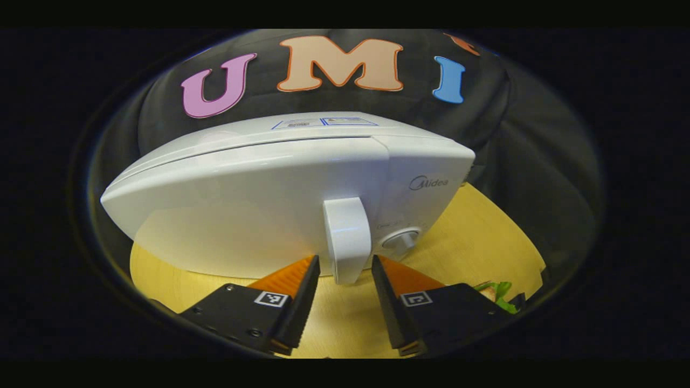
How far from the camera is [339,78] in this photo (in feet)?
1.244

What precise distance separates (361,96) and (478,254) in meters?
0.557

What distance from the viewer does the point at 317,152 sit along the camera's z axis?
8.7 cm

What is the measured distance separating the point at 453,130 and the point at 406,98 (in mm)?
193

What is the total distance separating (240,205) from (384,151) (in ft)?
0.323

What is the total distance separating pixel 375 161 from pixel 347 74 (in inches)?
18.09

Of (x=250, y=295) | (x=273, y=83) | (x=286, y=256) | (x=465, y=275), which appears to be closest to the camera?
(x=250, y=295)

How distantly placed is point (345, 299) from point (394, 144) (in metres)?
0.232

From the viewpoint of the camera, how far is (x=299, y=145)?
0.305ft

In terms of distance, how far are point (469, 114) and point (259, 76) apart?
64.7cm

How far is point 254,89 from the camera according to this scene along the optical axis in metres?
0.348

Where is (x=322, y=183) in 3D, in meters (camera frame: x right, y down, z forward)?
(-0.014, -0.008, 0.100)

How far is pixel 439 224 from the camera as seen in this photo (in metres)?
0.340

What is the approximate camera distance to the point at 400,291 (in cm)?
8.0

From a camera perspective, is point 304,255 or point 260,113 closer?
point 304,255

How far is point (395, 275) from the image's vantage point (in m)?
0.100

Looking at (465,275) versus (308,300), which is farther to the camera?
(465,275)

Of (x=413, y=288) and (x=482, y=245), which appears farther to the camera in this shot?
(x=482, y=245)

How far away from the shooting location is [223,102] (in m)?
0.342

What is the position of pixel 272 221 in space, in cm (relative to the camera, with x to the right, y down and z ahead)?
(-5.3, 2.1, 11.5)

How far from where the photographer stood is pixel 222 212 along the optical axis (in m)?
0.099

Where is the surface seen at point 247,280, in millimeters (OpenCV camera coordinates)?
(-147, 143, 197)

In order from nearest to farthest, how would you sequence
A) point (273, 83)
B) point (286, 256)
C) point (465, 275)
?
point (286, 256) → point (465, 275) → point (273, 83)
